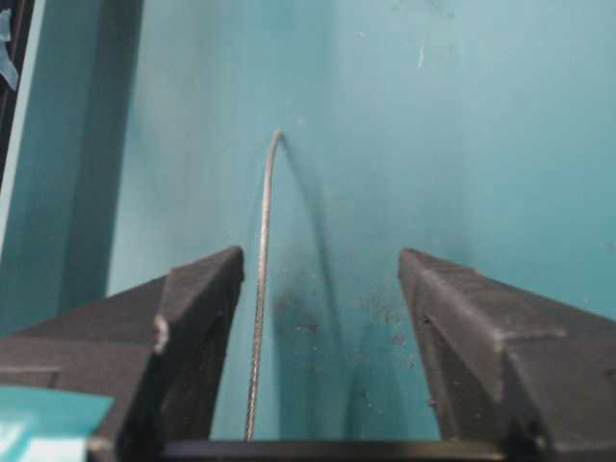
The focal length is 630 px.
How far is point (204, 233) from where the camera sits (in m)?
0.192

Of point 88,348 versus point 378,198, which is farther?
point 378,198

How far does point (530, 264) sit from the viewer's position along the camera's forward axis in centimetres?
19.0

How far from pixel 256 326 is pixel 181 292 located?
0.078 meters

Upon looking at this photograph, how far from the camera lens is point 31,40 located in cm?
20.7

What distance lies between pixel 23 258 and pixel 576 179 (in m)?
0.173

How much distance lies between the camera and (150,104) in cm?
20.4

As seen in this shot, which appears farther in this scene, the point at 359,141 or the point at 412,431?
the point at 359,141

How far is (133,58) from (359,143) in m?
0.081

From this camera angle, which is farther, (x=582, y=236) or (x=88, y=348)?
(x=582, y=236)

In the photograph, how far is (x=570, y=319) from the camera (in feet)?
0.308

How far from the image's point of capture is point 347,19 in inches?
8.39

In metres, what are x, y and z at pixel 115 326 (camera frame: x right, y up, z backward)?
(-0.027, -0.012, -0.089)

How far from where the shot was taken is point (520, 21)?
213 millimetres

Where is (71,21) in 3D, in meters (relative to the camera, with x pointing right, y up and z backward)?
(-0.079, 0.074, -0.211)

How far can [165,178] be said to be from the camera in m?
0.197

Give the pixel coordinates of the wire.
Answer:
(260, 290)

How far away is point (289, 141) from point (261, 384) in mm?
76
